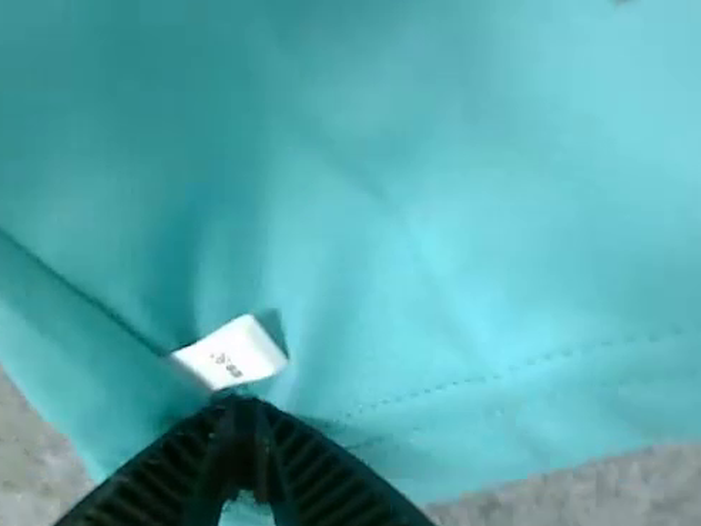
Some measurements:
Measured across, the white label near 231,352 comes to 0.016 metres.
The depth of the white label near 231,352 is 0.124 metres.
